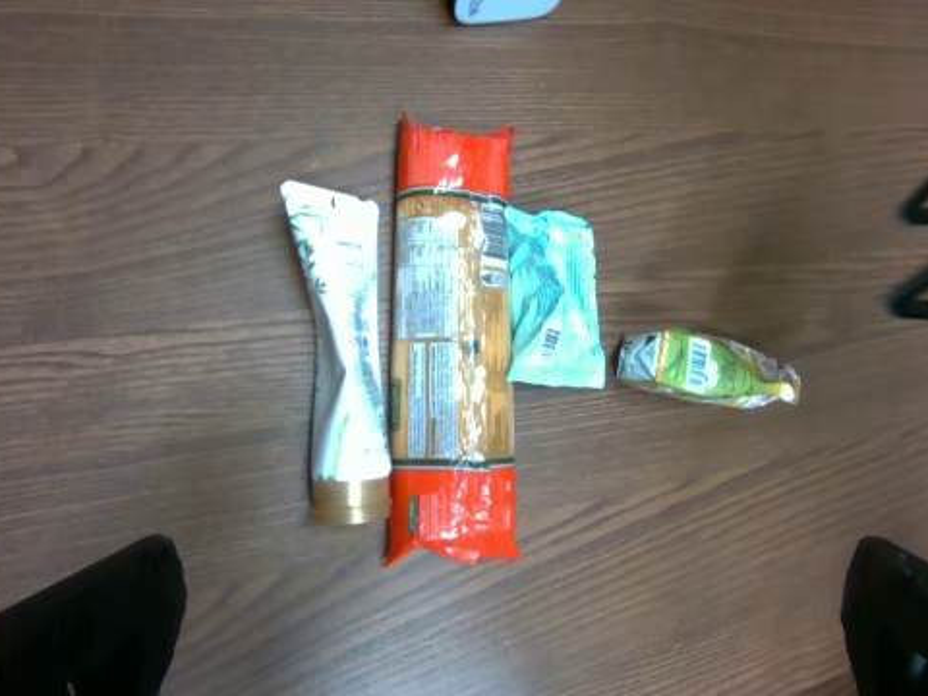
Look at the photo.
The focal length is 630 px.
Input: Sighting down the gripper, is the white tube at (335, 221) within 2 inches of that line? Answer yes or no.
Output: no
Input: From the wrist camera view, how far is the green packet at (691, 366) from the fingertips?
Output: about 14.8 inches
Input: distance from camera to the white tube at (335, 221)?
Output: about 15.7 inches
